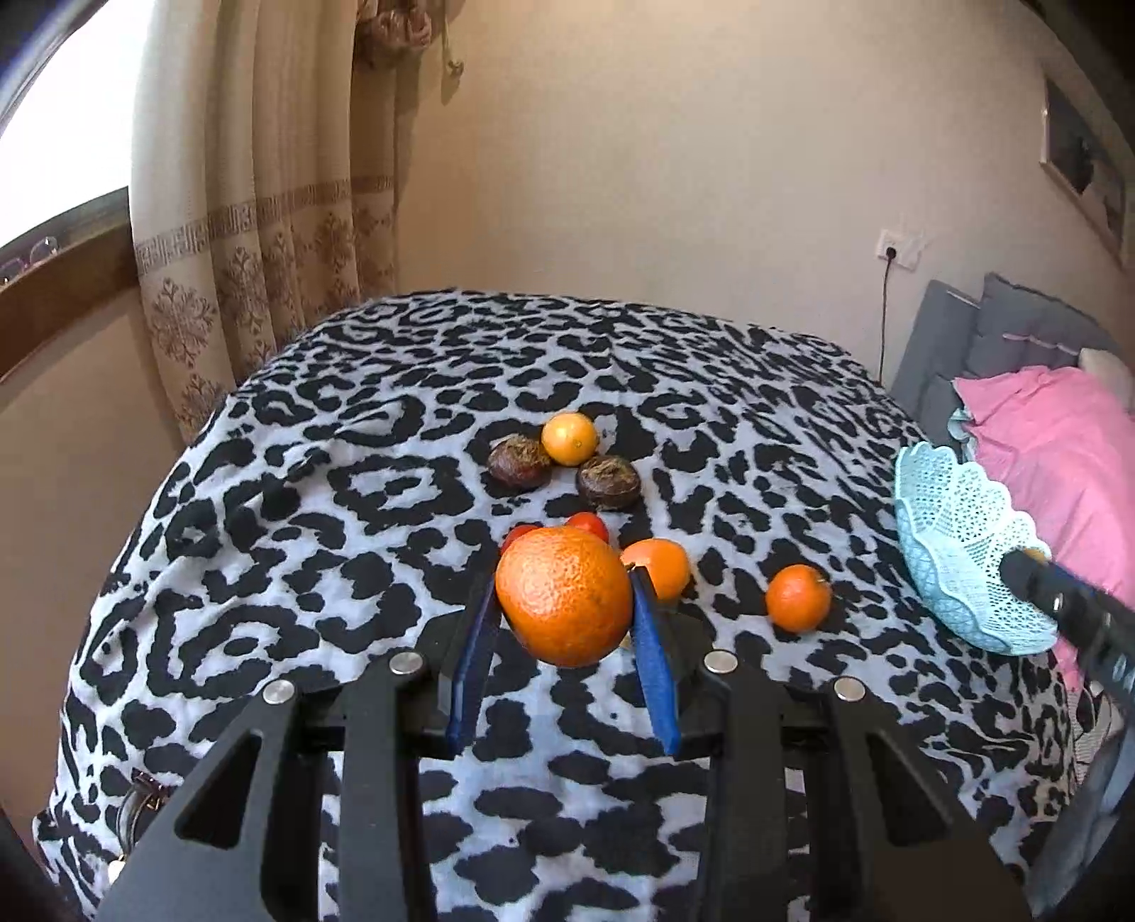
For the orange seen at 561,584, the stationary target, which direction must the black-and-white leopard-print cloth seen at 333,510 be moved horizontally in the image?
right
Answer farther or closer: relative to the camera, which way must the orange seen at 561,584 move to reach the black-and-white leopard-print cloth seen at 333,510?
farther
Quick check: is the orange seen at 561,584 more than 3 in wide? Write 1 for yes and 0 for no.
0
